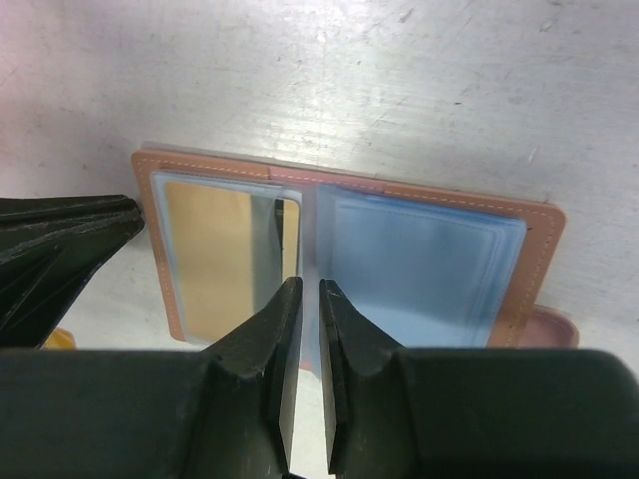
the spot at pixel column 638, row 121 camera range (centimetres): 10.8
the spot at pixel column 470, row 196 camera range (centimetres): 13.0
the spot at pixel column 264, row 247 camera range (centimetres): 16.1
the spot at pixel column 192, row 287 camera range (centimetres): 18.2
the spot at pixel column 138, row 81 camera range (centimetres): 14.4
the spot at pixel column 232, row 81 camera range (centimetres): 13.4
